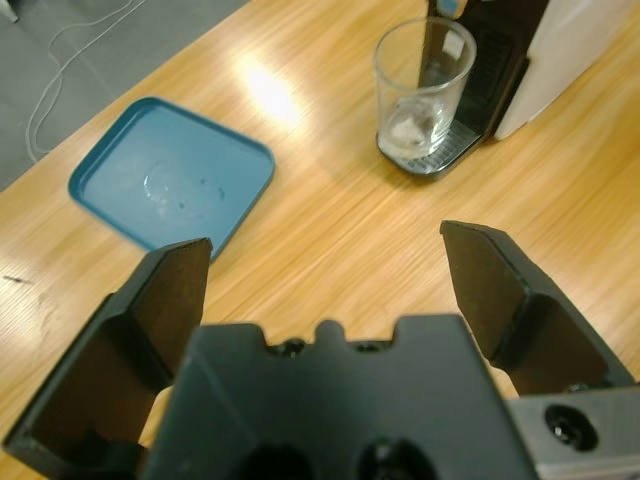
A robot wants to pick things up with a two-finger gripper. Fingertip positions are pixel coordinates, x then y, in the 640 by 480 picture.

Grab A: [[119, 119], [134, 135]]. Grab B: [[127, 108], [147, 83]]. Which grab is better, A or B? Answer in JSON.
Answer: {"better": "A", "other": "misses"}

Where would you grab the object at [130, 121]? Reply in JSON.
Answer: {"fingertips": [[173, 127], [193, 100]]}

